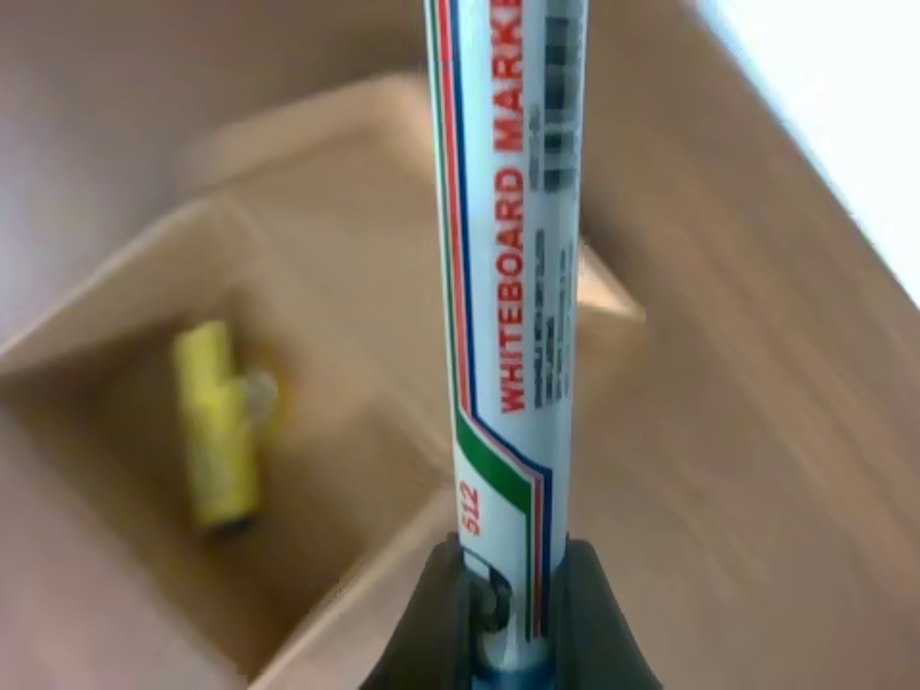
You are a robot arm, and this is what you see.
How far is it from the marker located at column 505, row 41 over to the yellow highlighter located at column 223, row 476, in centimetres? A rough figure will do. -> 36 cm
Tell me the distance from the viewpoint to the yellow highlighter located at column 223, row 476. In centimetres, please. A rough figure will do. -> 35 cm
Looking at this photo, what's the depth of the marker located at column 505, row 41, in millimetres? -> 56 mm
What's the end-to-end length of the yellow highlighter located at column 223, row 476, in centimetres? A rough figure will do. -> 12 cm
